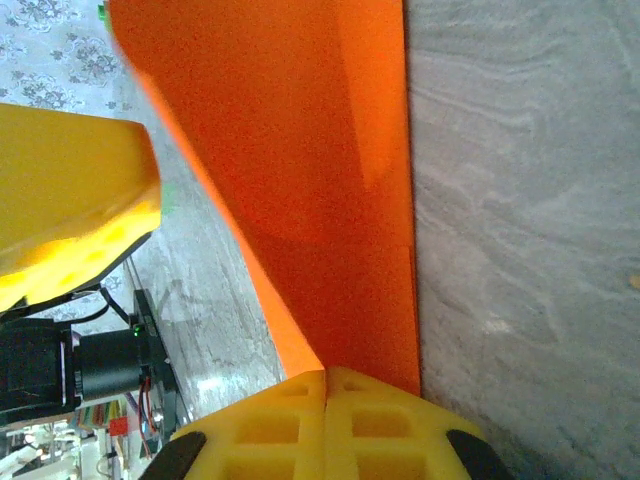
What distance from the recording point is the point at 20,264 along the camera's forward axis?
8.4 cm

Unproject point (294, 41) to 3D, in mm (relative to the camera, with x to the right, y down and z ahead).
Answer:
(-6, -48, 94)

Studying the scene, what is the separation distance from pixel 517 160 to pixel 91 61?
657 millimetres

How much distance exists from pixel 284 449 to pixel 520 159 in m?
0.058

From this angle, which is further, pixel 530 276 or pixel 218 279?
pixel 218 279

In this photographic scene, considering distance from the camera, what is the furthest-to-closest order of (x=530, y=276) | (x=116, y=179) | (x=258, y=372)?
(x=258, y=372) → (x=116, y=179) → (x=530, y=276)

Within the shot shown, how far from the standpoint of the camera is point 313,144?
95 mm

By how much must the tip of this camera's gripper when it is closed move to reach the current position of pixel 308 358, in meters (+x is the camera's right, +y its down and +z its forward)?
(-0.005, -0.003, 0.015)

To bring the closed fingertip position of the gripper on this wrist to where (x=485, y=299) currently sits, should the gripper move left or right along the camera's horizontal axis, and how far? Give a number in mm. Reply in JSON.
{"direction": "right", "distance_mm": 27}

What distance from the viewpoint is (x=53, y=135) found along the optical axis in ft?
0.261

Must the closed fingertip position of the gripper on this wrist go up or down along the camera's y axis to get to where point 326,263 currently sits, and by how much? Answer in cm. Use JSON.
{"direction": "up", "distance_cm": 3.0}

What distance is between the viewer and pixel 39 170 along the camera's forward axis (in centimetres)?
7.8

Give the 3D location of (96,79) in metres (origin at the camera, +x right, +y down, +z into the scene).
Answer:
(-0.327, -0.235, 0.563)

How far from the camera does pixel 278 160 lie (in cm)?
10.0

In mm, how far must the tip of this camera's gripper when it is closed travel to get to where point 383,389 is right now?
20

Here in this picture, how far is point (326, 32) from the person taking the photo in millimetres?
90

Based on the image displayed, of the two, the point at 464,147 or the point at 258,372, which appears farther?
the point at 258,372

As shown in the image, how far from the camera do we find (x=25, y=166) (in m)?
0.077

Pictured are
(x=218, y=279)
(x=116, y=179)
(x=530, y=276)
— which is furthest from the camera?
(x=218, y=279)

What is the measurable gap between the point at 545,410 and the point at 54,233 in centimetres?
9.7

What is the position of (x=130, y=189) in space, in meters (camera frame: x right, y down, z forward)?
(-0.042, -0.011, 0.086)

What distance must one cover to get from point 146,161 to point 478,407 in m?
0.085

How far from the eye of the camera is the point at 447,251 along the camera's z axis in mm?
74

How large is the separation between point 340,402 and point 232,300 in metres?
0.119

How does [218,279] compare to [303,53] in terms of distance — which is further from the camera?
[218,279]

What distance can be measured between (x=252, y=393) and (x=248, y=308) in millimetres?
37

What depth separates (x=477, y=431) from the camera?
0.064 metres
